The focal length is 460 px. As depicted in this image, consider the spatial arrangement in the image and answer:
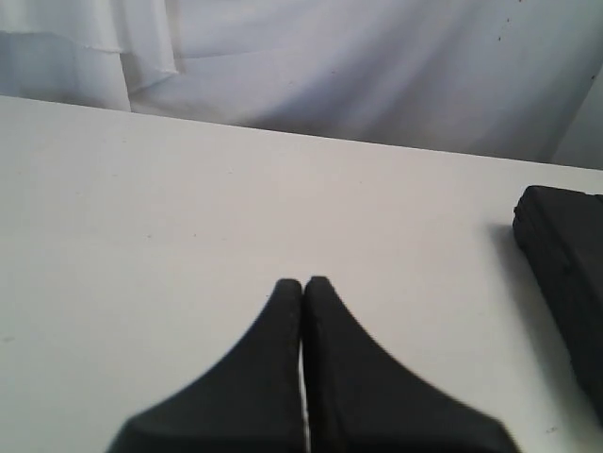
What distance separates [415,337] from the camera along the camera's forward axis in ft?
1.236

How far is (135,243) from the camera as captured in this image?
443mm

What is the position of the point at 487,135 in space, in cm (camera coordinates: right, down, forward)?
(36.8, -13.7, 91.4)

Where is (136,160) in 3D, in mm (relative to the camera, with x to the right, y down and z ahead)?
(-204, -55, 580)

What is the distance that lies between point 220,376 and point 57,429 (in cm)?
27.4

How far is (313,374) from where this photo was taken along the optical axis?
0.092m

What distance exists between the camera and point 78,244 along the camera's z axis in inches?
17.04

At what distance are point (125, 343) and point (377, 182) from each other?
14.34 inches

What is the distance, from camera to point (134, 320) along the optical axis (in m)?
0.363

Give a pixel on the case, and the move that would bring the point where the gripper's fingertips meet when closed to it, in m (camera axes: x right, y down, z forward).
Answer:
[564,274], offset (0.217, 0.025, 0.267)

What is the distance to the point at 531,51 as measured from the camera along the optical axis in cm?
82.8

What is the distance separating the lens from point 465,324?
15.55 inches

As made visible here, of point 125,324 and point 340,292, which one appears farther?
point 340,292

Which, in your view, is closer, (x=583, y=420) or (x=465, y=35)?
(x=583, y=420)

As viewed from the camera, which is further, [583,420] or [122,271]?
[122,271]

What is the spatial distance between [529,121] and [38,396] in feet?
2.935

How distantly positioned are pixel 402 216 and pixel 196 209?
0.232 m

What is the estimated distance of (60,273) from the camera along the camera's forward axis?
15.71 inches
